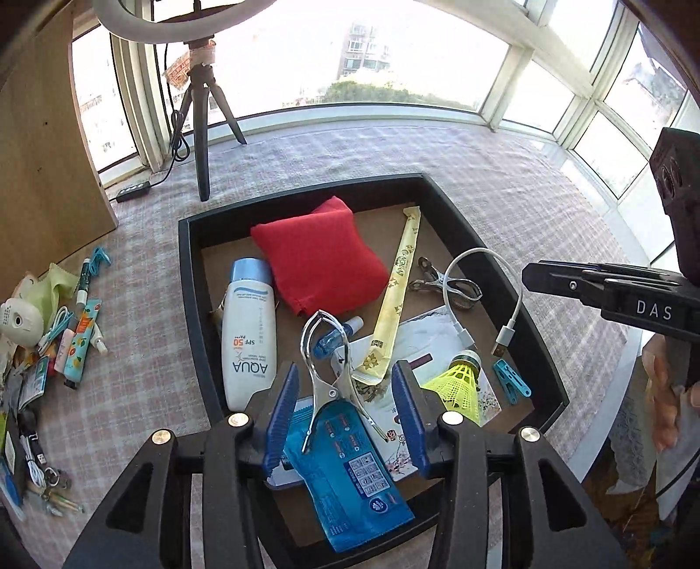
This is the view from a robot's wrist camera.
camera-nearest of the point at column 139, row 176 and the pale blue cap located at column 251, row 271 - The pale blue cap located at column 251, row 271.
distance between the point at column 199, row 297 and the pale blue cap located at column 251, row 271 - 54 millimeters.
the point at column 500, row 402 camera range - 239 millimeters.
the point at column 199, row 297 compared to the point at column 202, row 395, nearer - The point at column 202, row 395.
